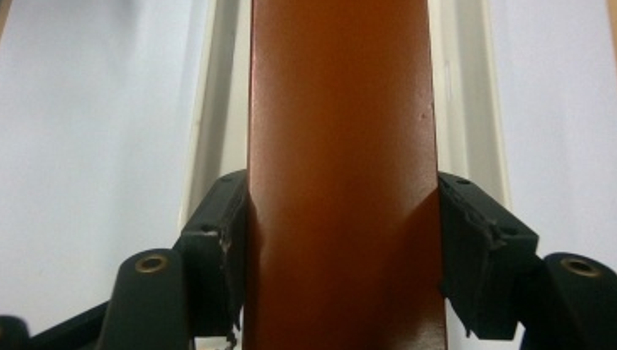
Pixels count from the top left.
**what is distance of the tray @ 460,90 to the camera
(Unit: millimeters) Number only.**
296

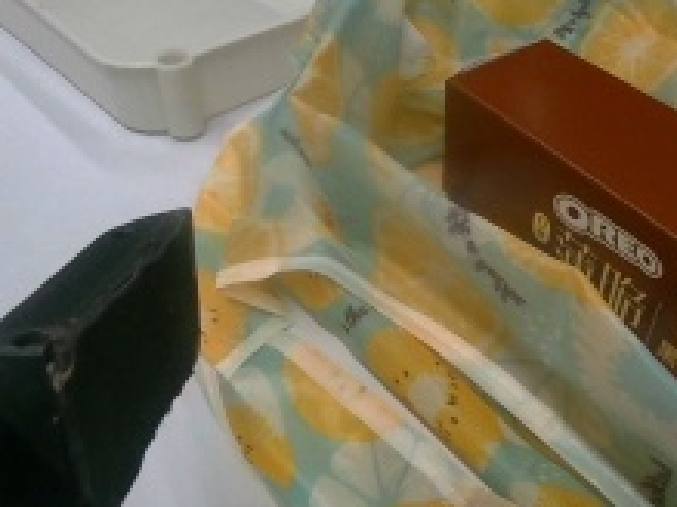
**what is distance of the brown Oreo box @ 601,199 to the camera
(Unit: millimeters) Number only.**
190

